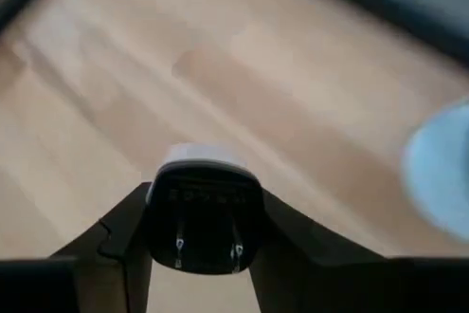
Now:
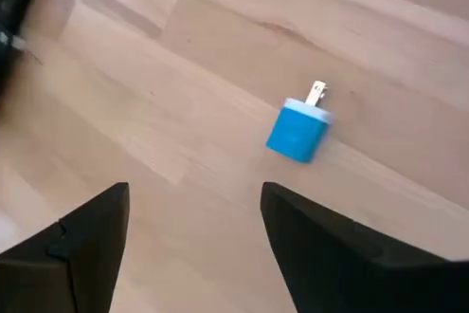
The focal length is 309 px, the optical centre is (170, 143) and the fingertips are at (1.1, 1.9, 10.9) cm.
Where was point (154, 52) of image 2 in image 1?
[87, 132]
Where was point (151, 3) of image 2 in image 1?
[94, 90]
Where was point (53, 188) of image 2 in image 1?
out of view
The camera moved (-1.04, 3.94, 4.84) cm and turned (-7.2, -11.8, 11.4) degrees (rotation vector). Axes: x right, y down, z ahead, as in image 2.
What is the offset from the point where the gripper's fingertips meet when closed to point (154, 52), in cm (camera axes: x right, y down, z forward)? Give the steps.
Same point in image 1: (87, 132)
Lens distortion: small
With the camera's turn undone = (87, 132) rotated by (7.2, 11.8, -11.4) degrees = (147, 104)
Disparity in y = 104 - 52 = 52 px
Pixels from centre = 104 - 143 = -39 px
Depth = (focal length * move down - pixels from centre * move ahead) / disparity = (309 * 3.94 - (-39) * 4.84) / 52 = (1217.46 - (-188.76)) / 52 = 1406.22 / 52 = 27.0 cm
Right of the camera = (x - centre x) * depth / focal length = (154 - 170) * 27.0 / 309 = -1.4 cm
Down from the camera = (y - centre y) * depth / focal length = (52 - 143) * 27.0 / 309 = -8.0 cm
Offset = (right, down, depth) - fingertips = (-1.4, -8.0, 27.0) - (1.1, 1.9, 10.9) = (-2.5, -9.9, 16.1) cm
If I closed now, would that point be between the fingertips? no
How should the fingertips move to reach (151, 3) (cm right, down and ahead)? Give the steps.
Same point in image 1: (94, 90)
Lens distortion: small
With the camera's turn undone = (94, 90) rotated by (7.2, 11.8, -11.4) degrees = (145, 61)
Disparity in y = 61 - 3 = 58 px
Pixels from centre = 61 - 143 = -82 px
Depth = (focal length * move down - pixels from centre * move ahead) / disparity = (309 * 3.94 - (-82) * 4.84) / 58 = (1217.46 - (-396.88)) / 58 = 1614.34 / 58 = 27.8 cm
Right of the camera = (x - centre x) * depth / focal length = (151 - 170) * 27.8 / 309 = -1.7 cm
Down from the camera = (y - centre y) * depth / focal length = (3 - 143) * 27.8 / 309 = -12.6 cm
Offset = (right, down, depth) - fingertips = (-1.7, -12.6, 27.8) - (1.1, 1.9, 10.9) = (-2.8, -14.5, 16.9) cm
If I closed now, would that point be between the fingertips? no
